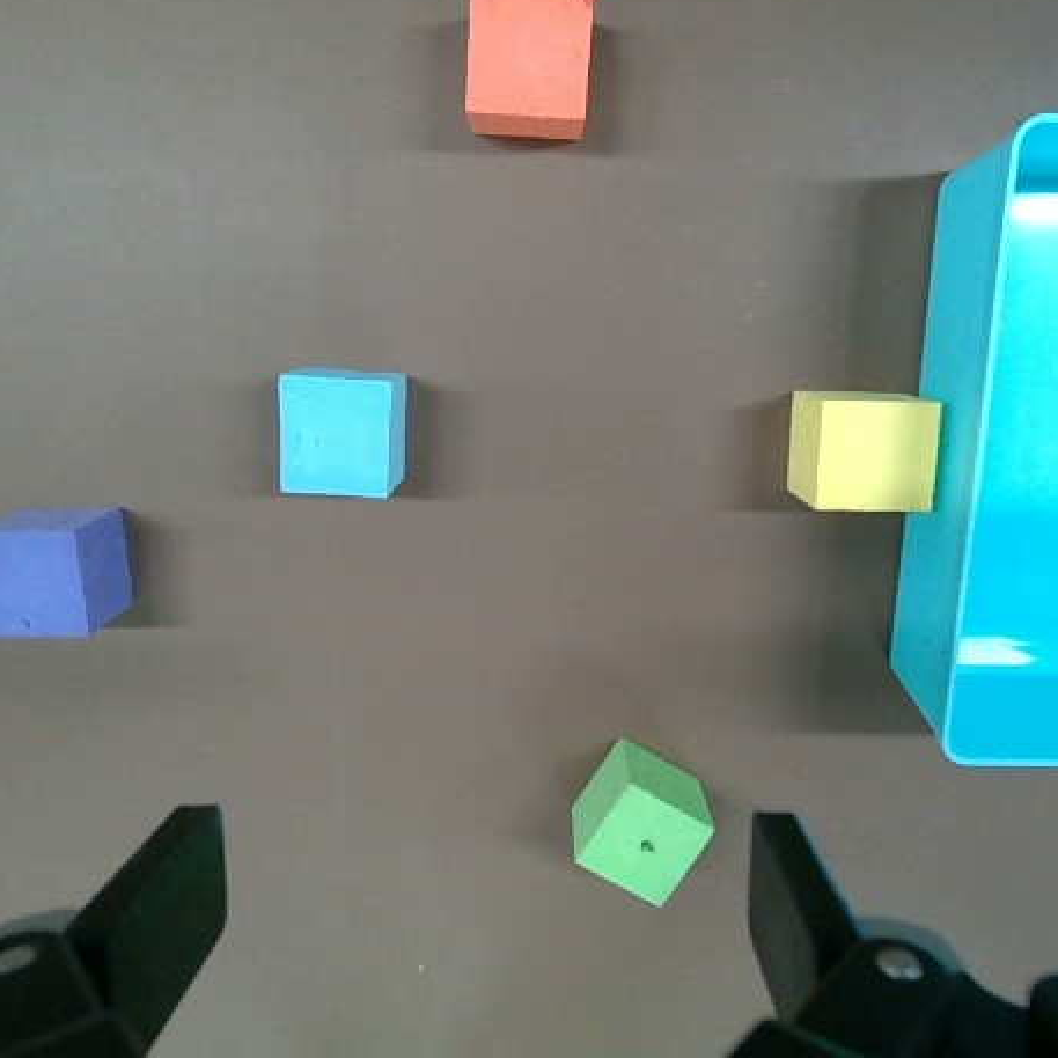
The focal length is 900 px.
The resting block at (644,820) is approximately 3.1 inches in width.
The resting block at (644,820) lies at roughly 20.5 inches from the camera.
